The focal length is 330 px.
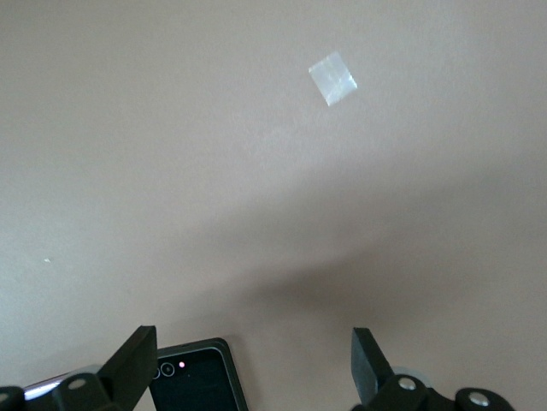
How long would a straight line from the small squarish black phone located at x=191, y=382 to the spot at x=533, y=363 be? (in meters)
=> 0.265
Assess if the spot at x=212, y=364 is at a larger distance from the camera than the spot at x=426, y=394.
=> Yes
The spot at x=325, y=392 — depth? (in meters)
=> 0.270
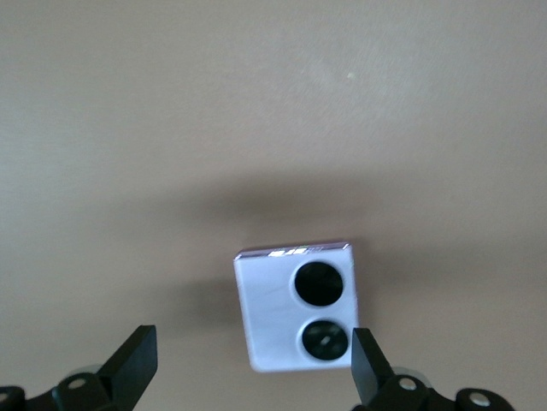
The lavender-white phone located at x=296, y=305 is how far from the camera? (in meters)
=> 0.211
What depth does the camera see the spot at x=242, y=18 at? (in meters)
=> 0.194
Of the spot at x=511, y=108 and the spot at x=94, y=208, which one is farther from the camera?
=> spot at x=94, y=208
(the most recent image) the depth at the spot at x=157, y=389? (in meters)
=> 0.249
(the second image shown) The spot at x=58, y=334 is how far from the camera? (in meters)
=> 0.245
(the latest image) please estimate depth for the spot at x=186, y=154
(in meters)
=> 0.212
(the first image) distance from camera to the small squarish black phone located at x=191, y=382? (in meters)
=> 0.269
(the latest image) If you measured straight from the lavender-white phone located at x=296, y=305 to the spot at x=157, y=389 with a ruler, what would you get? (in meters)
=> 0.133
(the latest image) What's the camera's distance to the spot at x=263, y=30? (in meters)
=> 0.195
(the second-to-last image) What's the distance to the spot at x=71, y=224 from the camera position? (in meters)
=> 0.277
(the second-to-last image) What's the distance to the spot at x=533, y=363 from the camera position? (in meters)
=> 0.248
